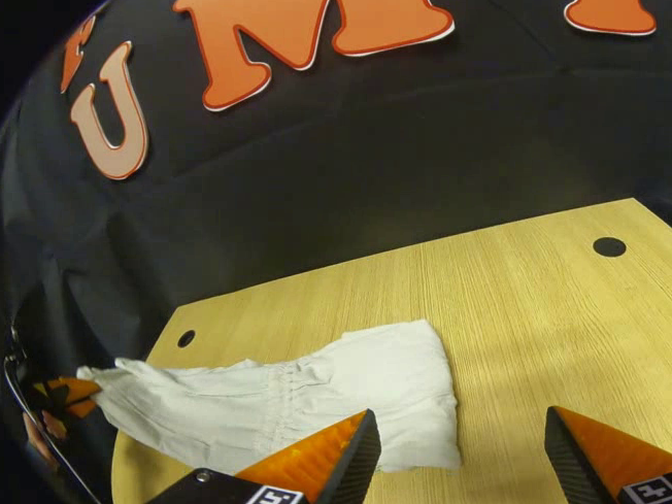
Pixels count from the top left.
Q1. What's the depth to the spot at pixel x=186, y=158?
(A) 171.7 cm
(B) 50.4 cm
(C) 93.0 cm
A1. B

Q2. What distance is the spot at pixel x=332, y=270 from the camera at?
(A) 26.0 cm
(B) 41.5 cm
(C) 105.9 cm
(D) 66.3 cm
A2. D

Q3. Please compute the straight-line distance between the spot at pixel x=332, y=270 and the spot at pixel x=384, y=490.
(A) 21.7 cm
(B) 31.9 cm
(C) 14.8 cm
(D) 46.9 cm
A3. D

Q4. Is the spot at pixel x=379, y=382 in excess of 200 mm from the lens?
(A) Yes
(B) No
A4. A

